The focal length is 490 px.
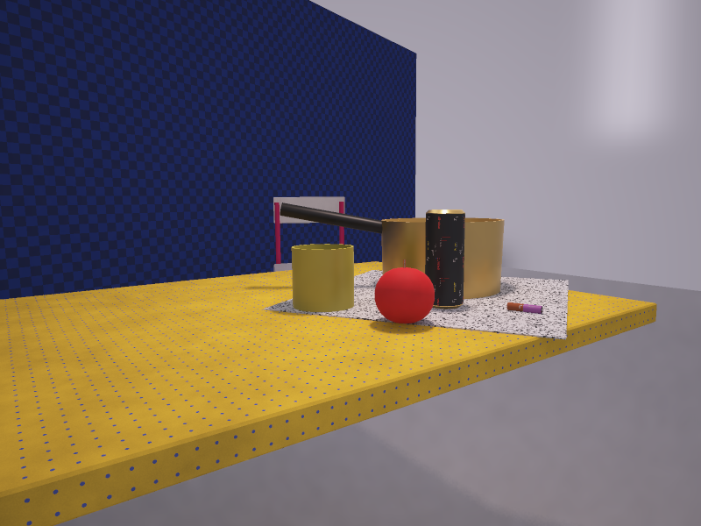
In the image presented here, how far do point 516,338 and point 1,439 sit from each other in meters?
0.456

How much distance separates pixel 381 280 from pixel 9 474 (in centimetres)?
39.3

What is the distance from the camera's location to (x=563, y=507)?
1.313 meters

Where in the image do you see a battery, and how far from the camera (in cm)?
[525, 308], 63.7 cm

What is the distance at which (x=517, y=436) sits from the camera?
67.31 inches

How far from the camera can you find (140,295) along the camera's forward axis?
0.788 metres

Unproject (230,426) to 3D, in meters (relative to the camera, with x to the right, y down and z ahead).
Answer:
(-0.080, 0.110, 0.327)

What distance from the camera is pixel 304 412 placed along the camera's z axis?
359 mm

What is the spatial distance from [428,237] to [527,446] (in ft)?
4.162

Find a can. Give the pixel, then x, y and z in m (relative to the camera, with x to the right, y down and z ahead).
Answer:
[445,256], at (0.127, -0.009, 0.651)

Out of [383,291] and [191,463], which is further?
[383,291]

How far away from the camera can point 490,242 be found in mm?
735

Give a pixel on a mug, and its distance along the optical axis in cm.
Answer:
(322, 277), 64.5 cm

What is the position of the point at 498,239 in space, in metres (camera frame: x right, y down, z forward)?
(0.227, -0.036, 0.749)

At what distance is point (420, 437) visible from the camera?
171.0 cm

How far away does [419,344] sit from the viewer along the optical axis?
1.659ft

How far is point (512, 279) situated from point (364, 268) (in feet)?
1.051

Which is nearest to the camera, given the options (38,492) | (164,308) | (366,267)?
(38,492)

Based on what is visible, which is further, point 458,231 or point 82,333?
point 458,231

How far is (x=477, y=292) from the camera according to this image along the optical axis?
735 mm
